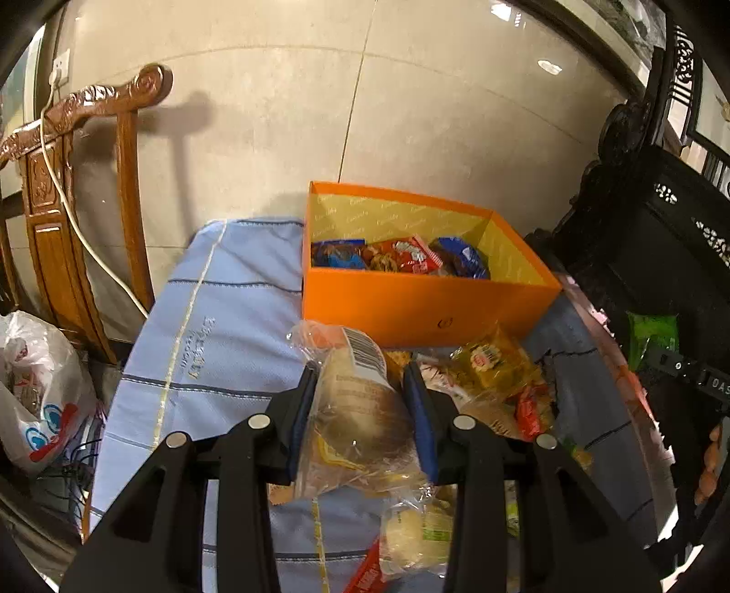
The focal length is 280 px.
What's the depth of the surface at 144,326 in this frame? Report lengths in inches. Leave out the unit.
10.9
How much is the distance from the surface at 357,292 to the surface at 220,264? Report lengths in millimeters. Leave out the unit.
249
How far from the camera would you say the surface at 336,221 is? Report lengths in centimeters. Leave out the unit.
43.2
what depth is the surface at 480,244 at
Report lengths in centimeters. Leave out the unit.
50.2
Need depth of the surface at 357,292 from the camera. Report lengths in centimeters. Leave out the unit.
25.8
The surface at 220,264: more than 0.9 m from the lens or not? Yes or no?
no
